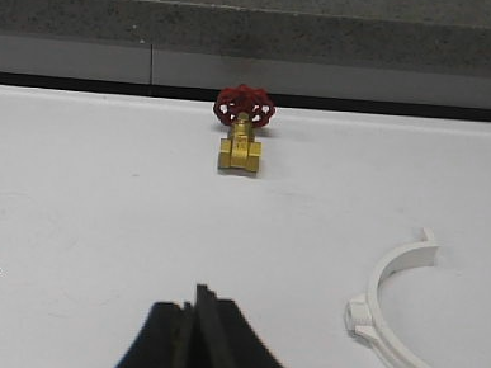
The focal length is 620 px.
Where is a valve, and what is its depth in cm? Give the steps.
Pixel: (245, 109)
Endpoints: (227, 167), (250, 88)
Span in pixels = √((250 - 227)² + (167 - 88)²) = 82 px
True span ≈ 7.1 cm
Depth = focal length · true span / span in pixels = 620 · 7.1 / 82 = 53.7 cm
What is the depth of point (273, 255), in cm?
44.9
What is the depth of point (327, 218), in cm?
48.1
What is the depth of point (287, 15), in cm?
52.6
